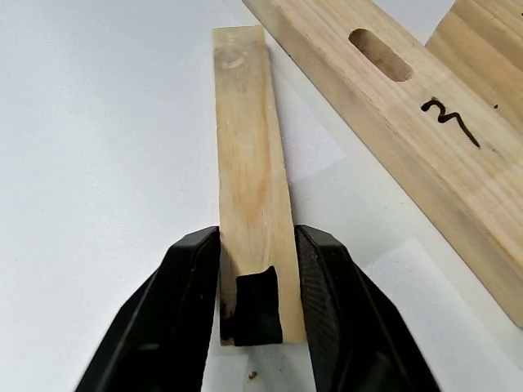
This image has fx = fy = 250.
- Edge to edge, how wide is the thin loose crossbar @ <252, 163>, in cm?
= 2.8
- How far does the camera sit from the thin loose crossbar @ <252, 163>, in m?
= 0.102
